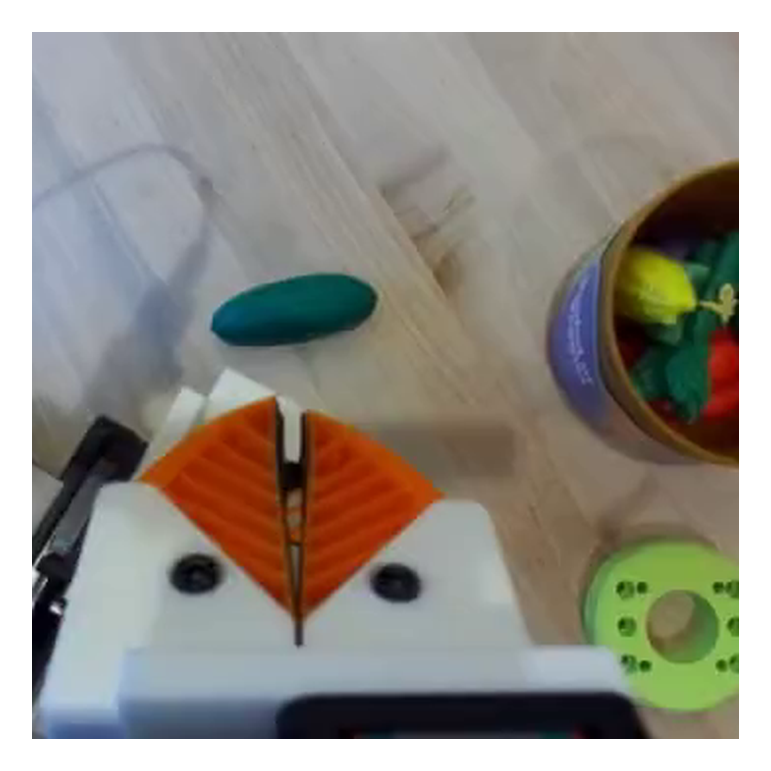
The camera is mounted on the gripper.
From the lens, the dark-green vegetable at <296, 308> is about 0.379m away.
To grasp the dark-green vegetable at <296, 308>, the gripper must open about 0.036m.
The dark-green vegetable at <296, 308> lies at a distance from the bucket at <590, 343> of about 0.145m.
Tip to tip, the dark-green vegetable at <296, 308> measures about 0.089m.
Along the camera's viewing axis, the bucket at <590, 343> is 0.331m out.
